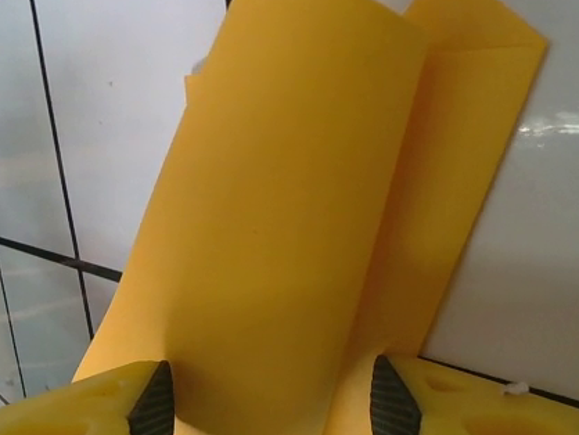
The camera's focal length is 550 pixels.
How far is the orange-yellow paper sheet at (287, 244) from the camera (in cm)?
9.3
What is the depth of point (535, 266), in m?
0.073
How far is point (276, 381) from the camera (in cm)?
9.4
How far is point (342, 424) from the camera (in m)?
0.103
